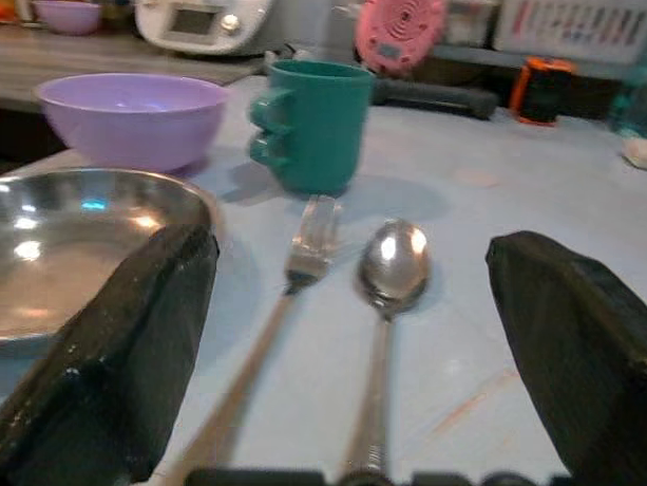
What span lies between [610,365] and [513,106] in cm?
66.9

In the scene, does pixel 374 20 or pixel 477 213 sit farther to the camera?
pixel 374 20

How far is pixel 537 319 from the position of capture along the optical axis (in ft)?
0.267

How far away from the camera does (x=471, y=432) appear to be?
0.553ft

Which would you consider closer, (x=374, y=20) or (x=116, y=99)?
(x=116, y=99)

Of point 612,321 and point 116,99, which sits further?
point 116,99

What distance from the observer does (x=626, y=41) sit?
0.643m

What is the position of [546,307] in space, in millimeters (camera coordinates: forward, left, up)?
(78, -40, -12)

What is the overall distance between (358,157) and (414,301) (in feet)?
0.473

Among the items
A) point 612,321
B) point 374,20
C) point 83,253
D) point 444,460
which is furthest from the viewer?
point 374,20

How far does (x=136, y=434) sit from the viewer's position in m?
0.064

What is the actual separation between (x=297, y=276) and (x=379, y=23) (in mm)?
540

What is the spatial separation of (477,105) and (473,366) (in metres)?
0.505

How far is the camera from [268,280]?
0.787 ft

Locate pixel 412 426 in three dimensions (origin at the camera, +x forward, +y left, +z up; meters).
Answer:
(0.168, -0.034, -0.071)

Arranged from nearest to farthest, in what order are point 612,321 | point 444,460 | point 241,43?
point 612,321, point 444,460, point 241,43

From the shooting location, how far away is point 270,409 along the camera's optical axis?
16.9 centimetres

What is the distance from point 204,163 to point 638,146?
1.613ft

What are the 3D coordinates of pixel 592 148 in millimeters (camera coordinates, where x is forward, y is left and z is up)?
(550, -344, 121)

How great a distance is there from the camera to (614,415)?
2.44 inches

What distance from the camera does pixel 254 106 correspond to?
0.925 feet

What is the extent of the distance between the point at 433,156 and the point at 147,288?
423 millimetres

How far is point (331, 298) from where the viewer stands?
0.231 metres
